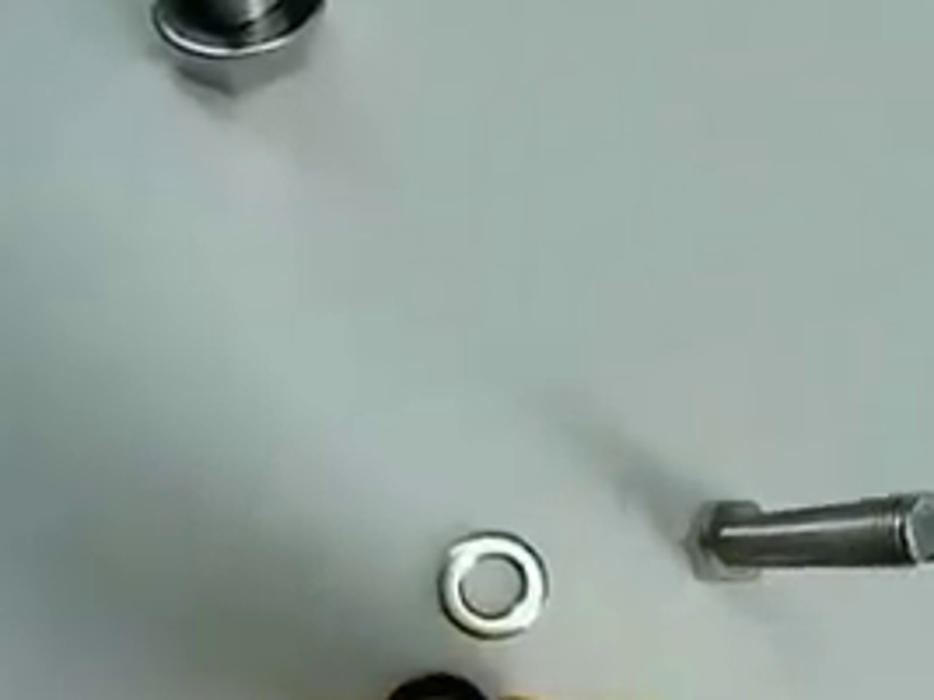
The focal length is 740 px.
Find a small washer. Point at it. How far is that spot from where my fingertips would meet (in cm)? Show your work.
Where the fingertips would meet: at (460, 682), depth ≈ 12.8 cm
Small washer: at (484, 558), depth ≈ 12.9 cm
Forward = object depth - fingertip depth = 12.9 - 12.8 = 0.1 cm
Right of the fingertips ≈ 0.4 cm
Down from the fingertips ≈ -2.4 cm
Distance = √(forward² + right² + down²) = √(0.1² + 0.4² + (-2.4)²) = 2.4 cm
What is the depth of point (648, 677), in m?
0.125
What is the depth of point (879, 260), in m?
0.147
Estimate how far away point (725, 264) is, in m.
0.144
